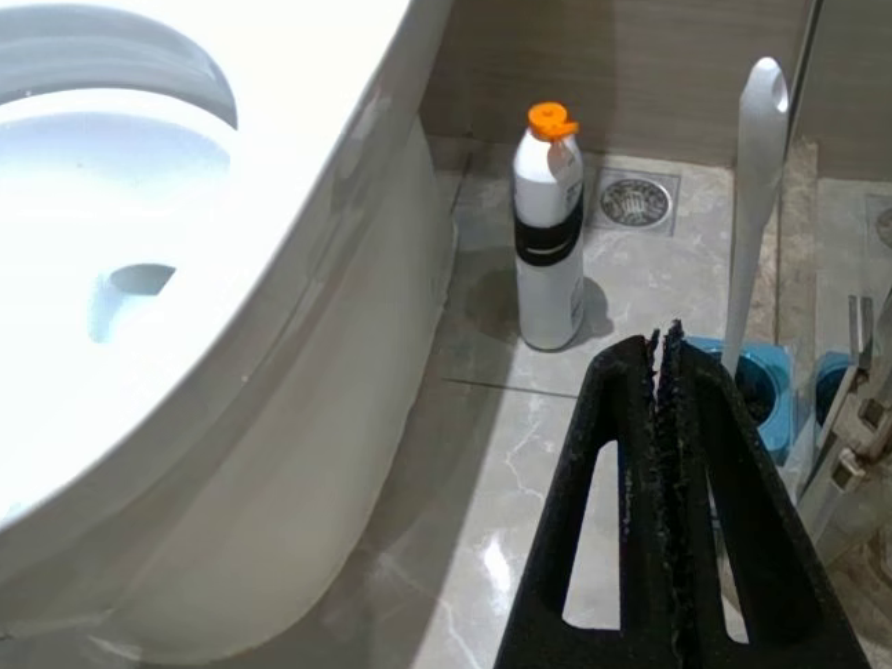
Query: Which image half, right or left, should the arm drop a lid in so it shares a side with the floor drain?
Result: right
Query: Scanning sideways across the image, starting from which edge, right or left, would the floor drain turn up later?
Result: left
